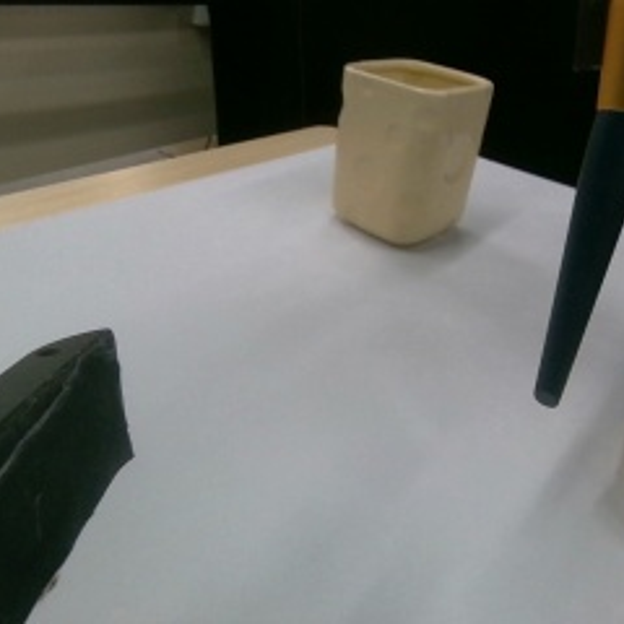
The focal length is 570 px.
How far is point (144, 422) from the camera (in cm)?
24.1
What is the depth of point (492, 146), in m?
1.05
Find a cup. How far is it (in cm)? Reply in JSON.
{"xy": [414, 110], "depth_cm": 34.3}
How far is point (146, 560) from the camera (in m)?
0.19
